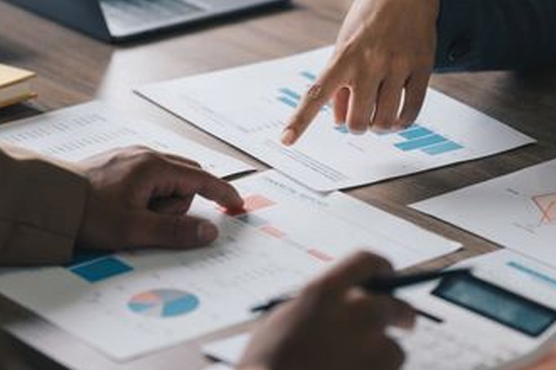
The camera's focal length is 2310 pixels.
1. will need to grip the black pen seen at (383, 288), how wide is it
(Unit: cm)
0.9 centimetres
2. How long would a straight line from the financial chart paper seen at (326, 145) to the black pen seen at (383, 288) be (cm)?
38.9 centimetres
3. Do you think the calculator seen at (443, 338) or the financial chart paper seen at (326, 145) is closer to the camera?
the calculator
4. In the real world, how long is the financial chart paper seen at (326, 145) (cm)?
30.7 centimetres
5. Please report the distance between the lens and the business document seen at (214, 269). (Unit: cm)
152.0 centimetres
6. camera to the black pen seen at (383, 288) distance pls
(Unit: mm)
1364 millimetres
